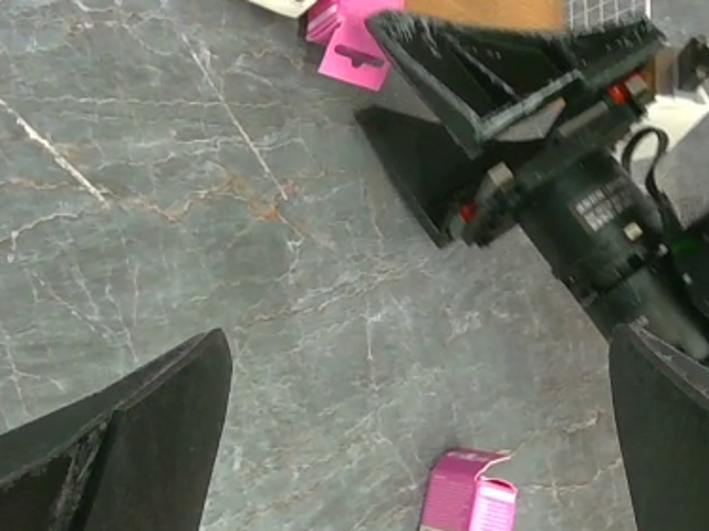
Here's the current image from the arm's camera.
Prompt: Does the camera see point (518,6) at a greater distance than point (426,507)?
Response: yes

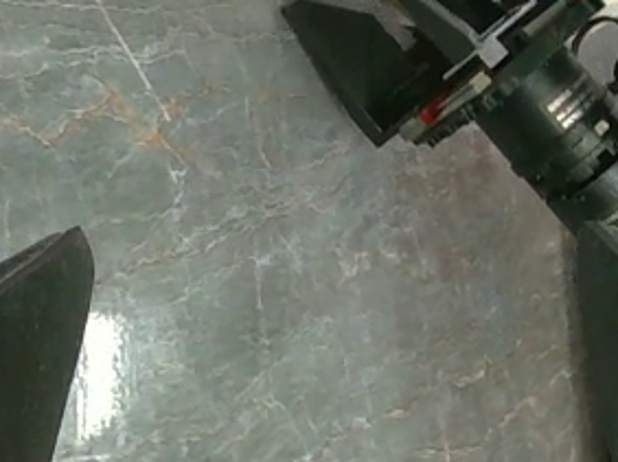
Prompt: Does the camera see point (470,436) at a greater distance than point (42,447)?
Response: yes

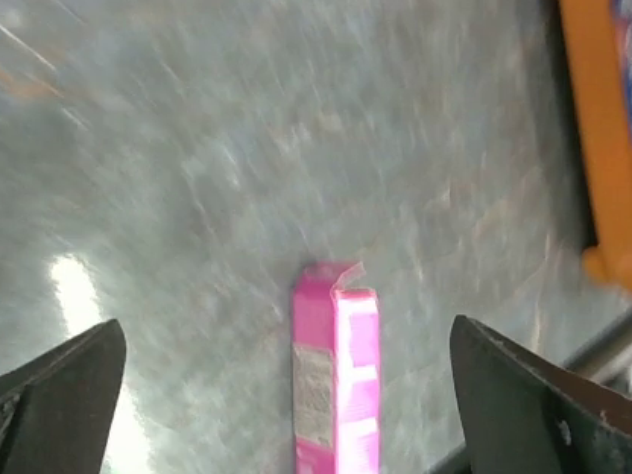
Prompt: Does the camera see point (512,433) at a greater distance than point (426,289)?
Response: no

